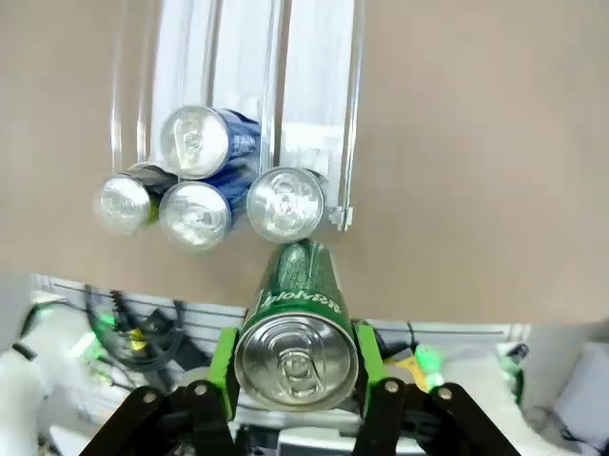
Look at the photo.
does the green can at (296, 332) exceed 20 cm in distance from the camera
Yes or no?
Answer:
No.
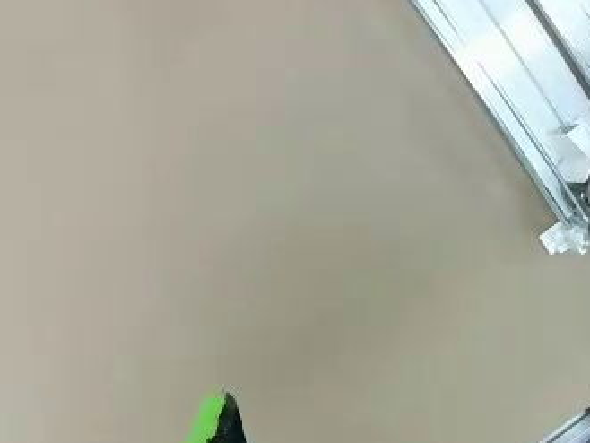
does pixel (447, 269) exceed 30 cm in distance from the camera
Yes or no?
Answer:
Yes.
